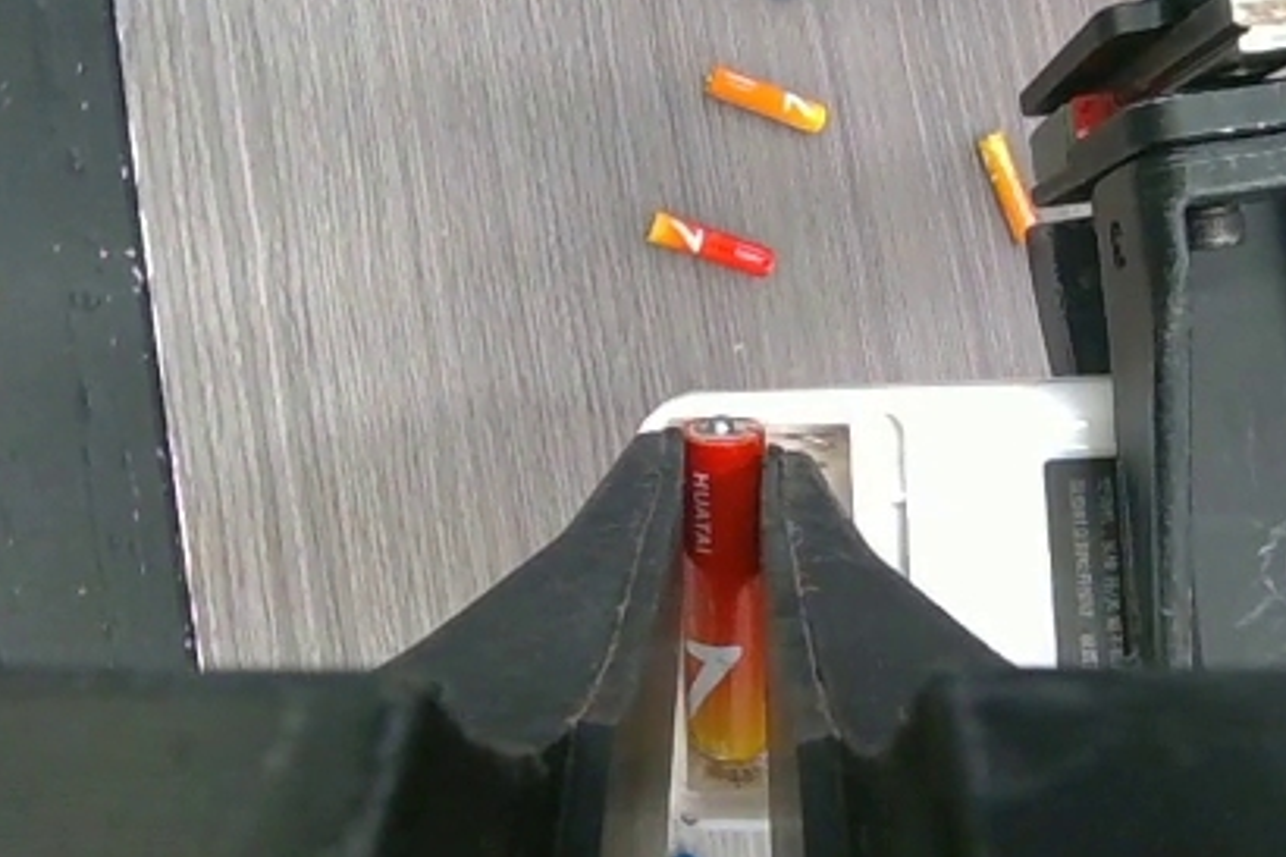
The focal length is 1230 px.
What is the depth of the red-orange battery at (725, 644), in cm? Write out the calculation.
True span ≈ 4.1 cm
Edges: (723, 421), (727, 773)
Span in pixels = √((727 − 723)² + (773 − 421)²) = 352 px
Distance from the camera = focal length × true span / span in pixels = 1230 × 4.1 / 352 = 14.3 cm
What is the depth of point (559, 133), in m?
0.39
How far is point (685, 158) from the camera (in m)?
0.41
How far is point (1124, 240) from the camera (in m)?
0.13
